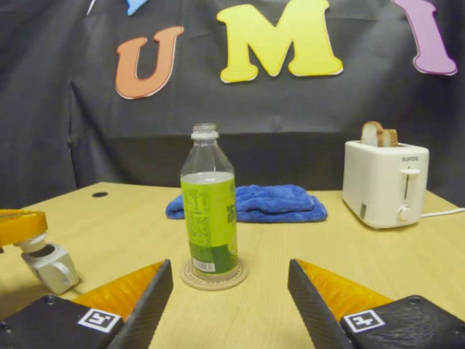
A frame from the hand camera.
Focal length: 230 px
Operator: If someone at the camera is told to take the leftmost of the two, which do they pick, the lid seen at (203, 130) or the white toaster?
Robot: the lid
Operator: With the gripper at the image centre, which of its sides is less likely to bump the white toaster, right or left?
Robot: left
